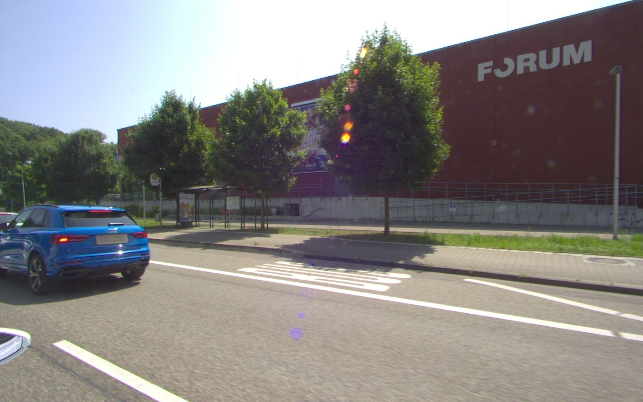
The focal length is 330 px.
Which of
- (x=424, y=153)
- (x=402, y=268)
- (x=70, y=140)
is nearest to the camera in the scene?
(x=402, y=268)

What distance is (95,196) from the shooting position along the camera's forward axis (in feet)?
103

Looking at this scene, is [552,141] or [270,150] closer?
[270,150]

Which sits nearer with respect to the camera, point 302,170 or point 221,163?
point 221,163

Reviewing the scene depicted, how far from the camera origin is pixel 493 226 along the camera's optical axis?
18197 millimetres

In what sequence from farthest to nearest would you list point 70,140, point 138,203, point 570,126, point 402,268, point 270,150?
point 138,203 → point 70,140 → point 570,126 → point 270,150 → point 402,268

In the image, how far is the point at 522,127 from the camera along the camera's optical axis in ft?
69.7

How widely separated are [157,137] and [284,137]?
1012 centimetres

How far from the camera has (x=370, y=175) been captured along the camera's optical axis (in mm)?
12793

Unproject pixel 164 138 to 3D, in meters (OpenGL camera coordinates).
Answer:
(-10.02, 4.22, -20.92)

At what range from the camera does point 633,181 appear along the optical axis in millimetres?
18442

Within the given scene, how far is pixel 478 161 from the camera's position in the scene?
2271 centimetres

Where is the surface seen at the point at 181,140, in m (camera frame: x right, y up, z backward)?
(-8.93, 4.07, -20.90)

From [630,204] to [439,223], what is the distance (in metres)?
10.4

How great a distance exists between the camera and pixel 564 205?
18.8m

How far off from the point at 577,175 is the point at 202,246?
846 inches

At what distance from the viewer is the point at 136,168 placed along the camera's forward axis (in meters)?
20.8

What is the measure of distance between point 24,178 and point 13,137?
147 ft

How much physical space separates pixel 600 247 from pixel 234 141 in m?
15.4

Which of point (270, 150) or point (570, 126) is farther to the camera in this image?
point (570, 126)

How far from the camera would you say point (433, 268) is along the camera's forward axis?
823 cm

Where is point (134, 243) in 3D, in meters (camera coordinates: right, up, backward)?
(-3.74, -0.69, -6.54)

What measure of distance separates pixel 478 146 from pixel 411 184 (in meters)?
12.1
